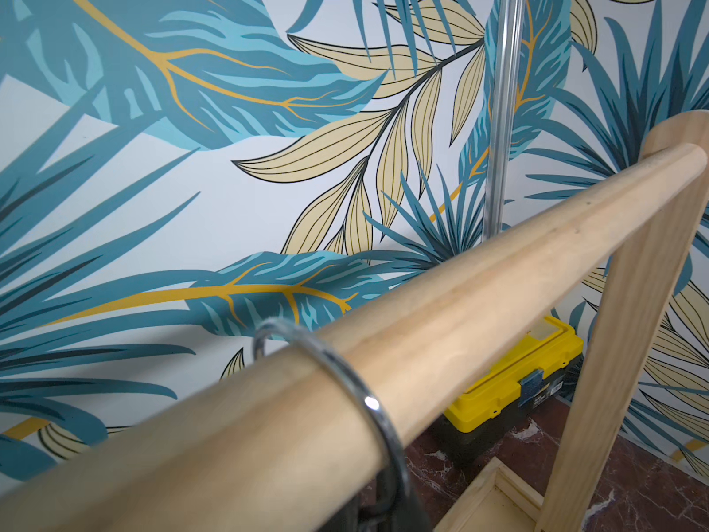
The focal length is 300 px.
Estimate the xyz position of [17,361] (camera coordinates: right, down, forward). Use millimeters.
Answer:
(-320, 85, 298)

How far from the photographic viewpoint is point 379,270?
1.873 feet

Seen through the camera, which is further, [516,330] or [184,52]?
[184,52]

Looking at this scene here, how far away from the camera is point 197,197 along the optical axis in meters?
0.355

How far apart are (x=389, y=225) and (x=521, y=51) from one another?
0.431 meters

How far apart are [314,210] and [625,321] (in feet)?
1.284

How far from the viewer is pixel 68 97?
0.275m

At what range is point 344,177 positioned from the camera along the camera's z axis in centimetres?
47.0

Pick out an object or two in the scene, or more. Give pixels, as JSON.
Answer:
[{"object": "hook", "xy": [347, 369]}]

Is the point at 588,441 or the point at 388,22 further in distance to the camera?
the point at 388,22

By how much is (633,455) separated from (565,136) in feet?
1.981

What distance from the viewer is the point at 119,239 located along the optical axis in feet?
1.055

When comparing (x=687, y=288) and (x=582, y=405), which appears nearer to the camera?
(x=582, y=405)

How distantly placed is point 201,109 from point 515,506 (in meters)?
0.737

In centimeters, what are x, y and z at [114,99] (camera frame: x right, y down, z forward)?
(-22.8, -14.8, 29.3)

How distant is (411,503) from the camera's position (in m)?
0.065

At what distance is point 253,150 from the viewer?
0.379 meters

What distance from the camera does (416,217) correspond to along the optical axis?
59.2 centimetres
